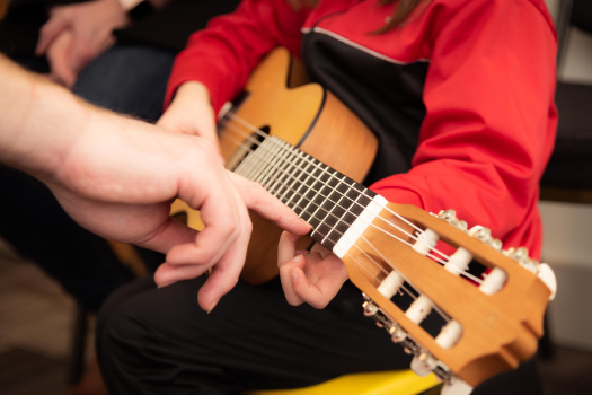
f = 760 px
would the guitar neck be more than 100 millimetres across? No
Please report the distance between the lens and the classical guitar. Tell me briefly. Maybe 555 millimetres.
